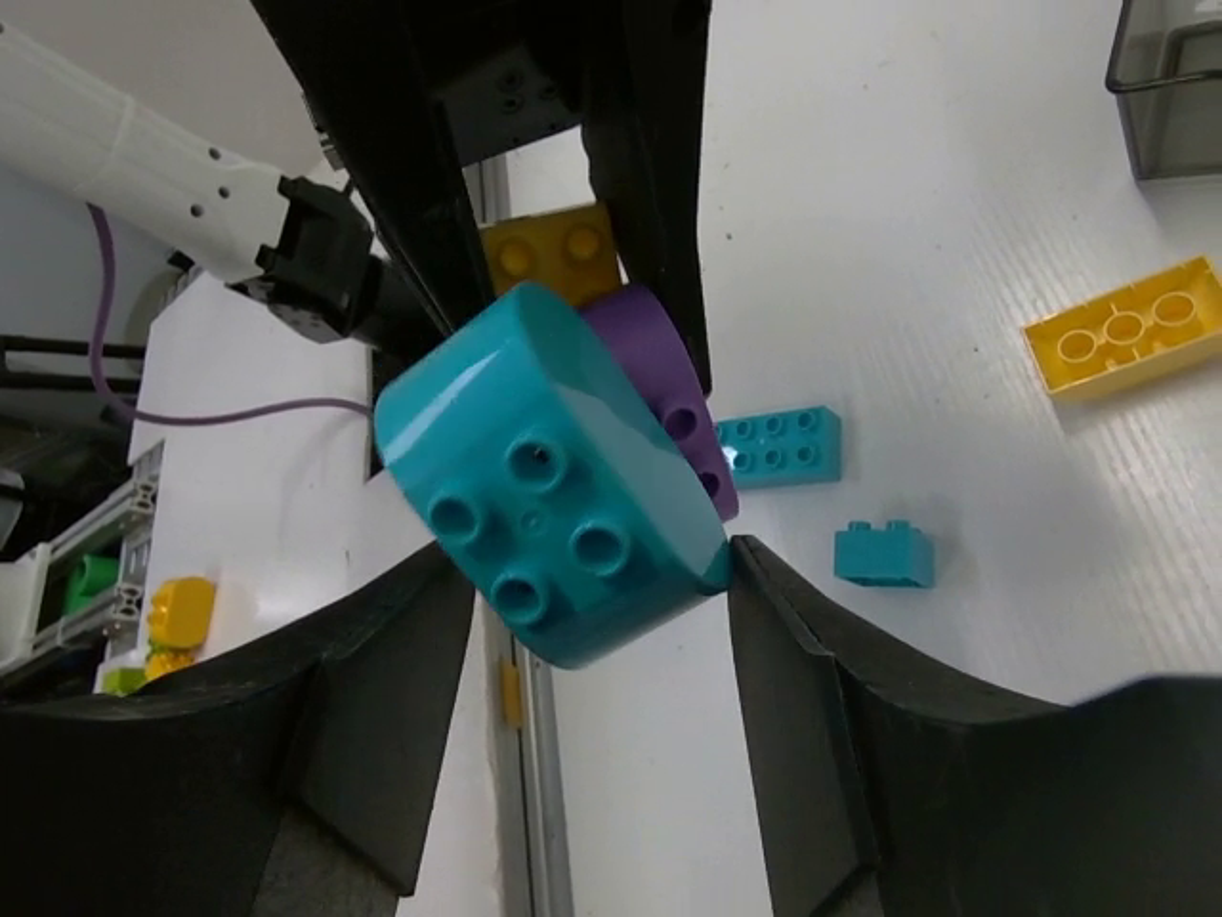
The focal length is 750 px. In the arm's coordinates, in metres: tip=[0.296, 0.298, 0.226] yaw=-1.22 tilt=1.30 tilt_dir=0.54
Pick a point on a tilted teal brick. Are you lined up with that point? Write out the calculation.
Tilted teal brick: at (545, 480)
Going straight down, the gripper lands at: (598, 549)
Error right in the image ≈ 0.020 m (as if seen from straight overhead; perspective puts the point's pixel left of the landing spot)
Error up in the image ≈ -0.001 m
Image right, in the arm's axes = (cos(yaw), sin(yaw)) = (cos(-1.22), sin(-1.22)) = (0.344, -0.939)
Image up, in the arm's axes = (-sin(yaw), cos(yaw)) = (0.939, 0.344)
Move = error right × image right + error up × image up = 0.020 × (0.344, -0.939) + (-0.001) × (0.939, 0.344) = (0.006, -0.019) m
Goal = tip + move = (0.296, 0.298) + (0.006, -0.019) = (0.302, 0.279) m
Distance to move = √(0.006² + (-0.019)²) = 0.01992 m
Lined up (within 0.02 m)? 0.01992 < 0.02, so yes
